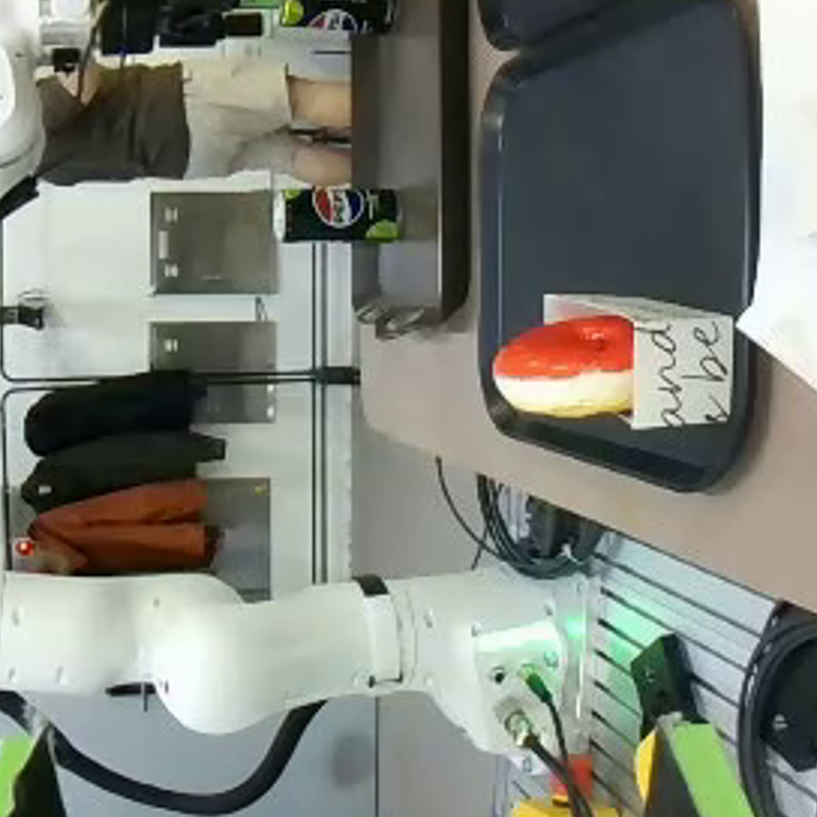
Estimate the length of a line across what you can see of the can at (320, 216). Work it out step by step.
Actual size ≈ 11.2 cm
Edge pixels: (277, 216), (397, 216)
Size in the image = 397 - 277 = 120 px
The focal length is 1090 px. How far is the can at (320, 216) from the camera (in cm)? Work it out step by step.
Distance from the camera = focal length × actual size / size in the image = 1090 × 11.2 / 120 = 101.7 cm
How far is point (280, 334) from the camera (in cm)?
423.1
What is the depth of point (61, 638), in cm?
95.7
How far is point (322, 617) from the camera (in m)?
1.003
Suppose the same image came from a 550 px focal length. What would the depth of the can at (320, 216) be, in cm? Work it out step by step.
Distance from the camera = focal length × actual size / size in the image = 550 × 11.2 / 120 = 51.3 cm
